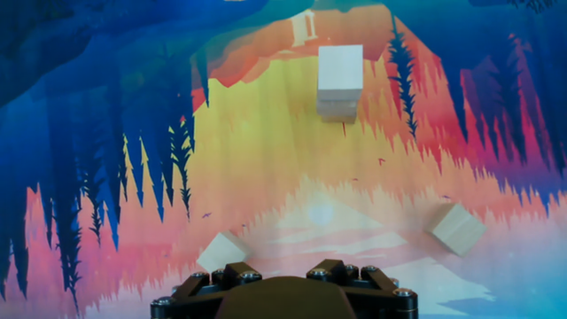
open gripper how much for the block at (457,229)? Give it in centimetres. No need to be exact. Probably around 4 centimetres.
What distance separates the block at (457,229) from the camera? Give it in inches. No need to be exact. About 12 inches.
